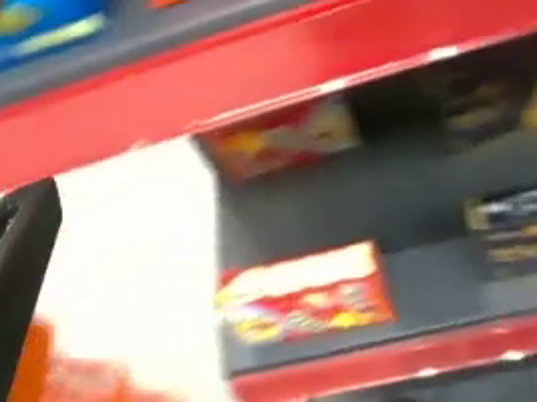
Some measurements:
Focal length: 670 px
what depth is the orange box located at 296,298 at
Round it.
about 0.66m

